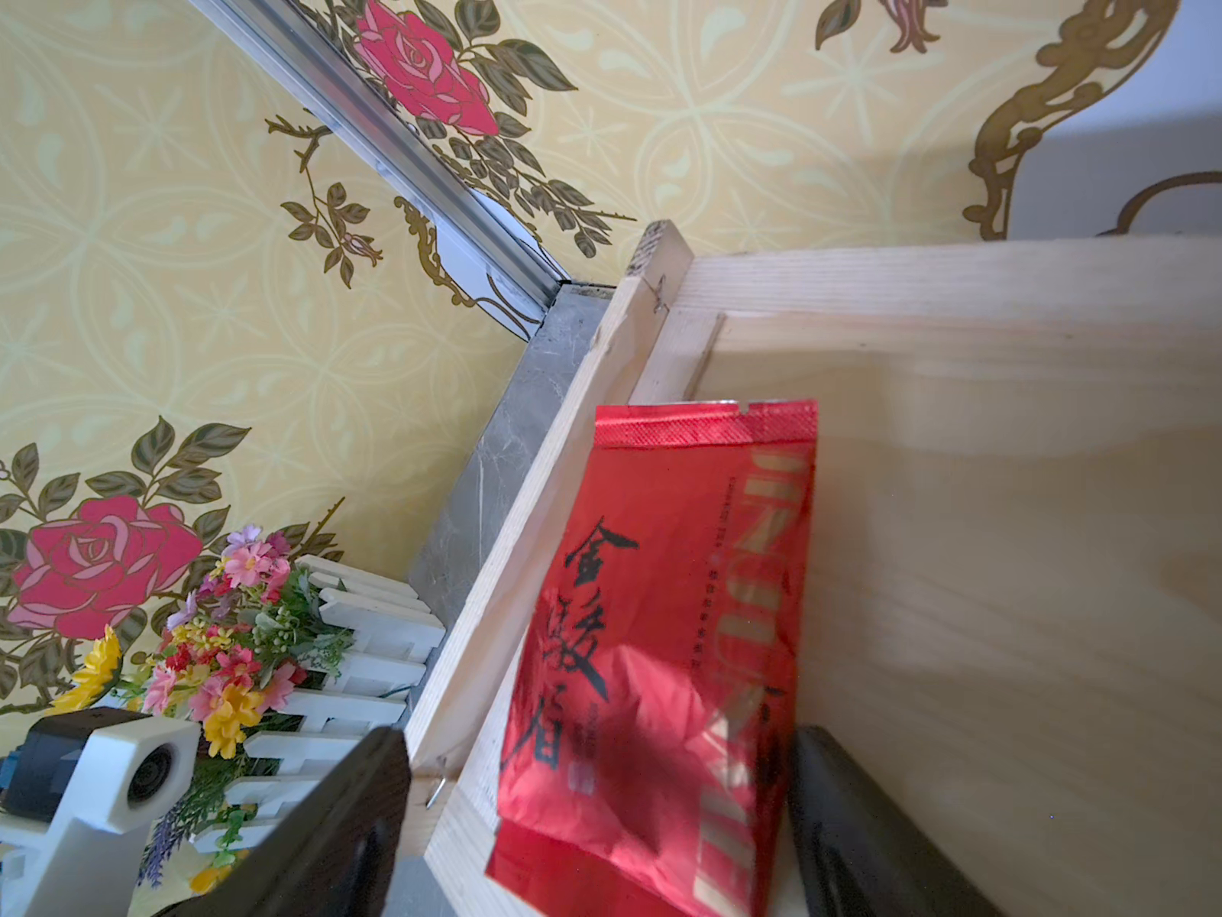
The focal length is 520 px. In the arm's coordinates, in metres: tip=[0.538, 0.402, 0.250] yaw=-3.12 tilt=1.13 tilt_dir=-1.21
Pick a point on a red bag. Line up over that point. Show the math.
Red bag: pixel (697, 488)
Where the gripper would land: (591, 754)
Gap right in the image ~ 0.027 m
Gap up in the image ~ 0.043 m
Image right, in the arm's axes = (cos(yaw), sin(yaw)) = (cos(-3.12), sin(-3.12)) = (-1.000, -0.022)
Image up, in the arm's axes = (-sin(yaw), cos(yaw)) = (0.022, -1.000)
Move = gap right * image right + gap up * image up = 0.027 * (-1.000, -0.022) + 0.043 * (0.022, -1.000) = (-0.026, -0.044) m
Target = tip + move = (0.538, 0.402) + (-0.026, -0.044) = (0.512, 0.358) m
Length of the move = sqrt((-0.026)**2 + (-0.044)**2) = 0.051 m
Lined up before the move (within 0.02 m)? 0.051 >= 0.02, so no
